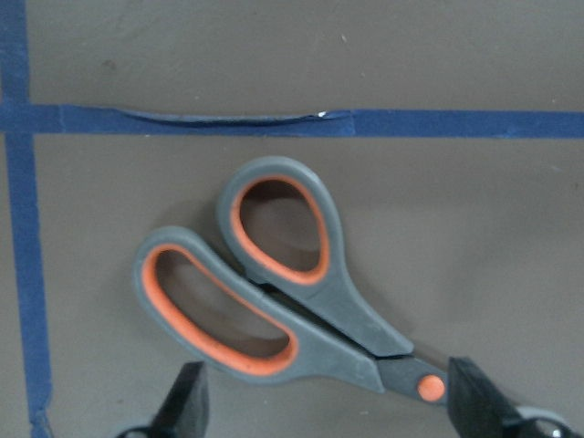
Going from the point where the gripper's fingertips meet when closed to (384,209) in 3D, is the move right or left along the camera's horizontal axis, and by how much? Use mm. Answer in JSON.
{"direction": "right", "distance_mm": 22}

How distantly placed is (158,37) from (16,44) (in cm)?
4.8

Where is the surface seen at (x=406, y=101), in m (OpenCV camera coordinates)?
(0.041, -0.043, 0.153)

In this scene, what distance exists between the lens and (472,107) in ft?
0.508

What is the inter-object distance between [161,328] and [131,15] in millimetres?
113

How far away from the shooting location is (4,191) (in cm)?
15.0

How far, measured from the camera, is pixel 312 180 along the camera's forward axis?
15.2 centimetres

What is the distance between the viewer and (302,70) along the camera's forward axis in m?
0.150

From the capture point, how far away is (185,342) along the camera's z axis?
0.156 metres

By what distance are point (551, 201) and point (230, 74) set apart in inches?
5.09

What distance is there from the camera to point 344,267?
0.510ft

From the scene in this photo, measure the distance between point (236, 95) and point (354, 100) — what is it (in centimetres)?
4.2

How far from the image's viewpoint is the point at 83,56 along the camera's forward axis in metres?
0.145

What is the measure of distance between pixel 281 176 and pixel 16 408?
0.135m

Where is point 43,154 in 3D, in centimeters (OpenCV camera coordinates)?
(-8.8, -2.3, 14.9)

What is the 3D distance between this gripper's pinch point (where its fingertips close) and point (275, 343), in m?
0.022

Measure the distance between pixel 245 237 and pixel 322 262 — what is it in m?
0.030

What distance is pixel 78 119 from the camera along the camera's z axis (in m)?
0.148

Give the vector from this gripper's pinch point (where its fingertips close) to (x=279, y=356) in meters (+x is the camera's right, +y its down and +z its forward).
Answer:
(-0.017, -0.006, 0.002)

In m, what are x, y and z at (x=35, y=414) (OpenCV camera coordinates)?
(-0.100, 0.075, 0.163)

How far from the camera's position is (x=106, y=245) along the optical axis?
155 mm
